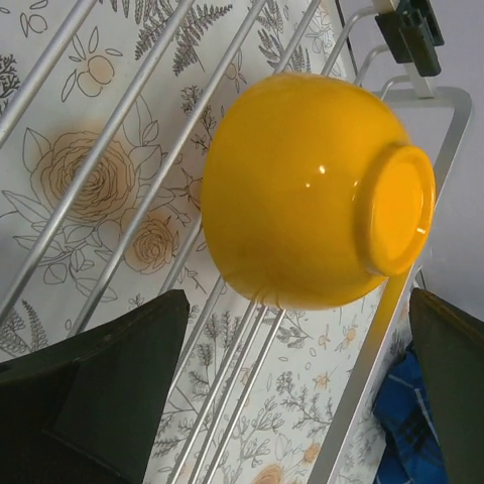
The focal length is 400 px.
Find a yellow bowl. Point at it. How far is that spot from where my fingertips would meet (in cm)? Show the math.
Where the fingertips would meet: pixel (297, 297), depth ≈ 14.9 cm
Yellow bowl: pixel (319, 189), depth ≈ 13.6 cm
Forward = object depth - fingertip depth = 13.6 - 14.9 = -1.3 cm
Right of the fingertips ≈ 0.8 cm
Down from the fingertips ≈ -3.9 cm
Distance = sqrt(forward^2 + right^2 + down^2) = sqrt((-1.3)^2 + 0.8^2 + (-3.9)^2) = 4.2 cm
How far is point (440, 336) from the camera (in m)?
0.115
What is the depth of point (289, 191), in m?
0.136
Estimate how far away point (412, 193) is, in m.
0.159
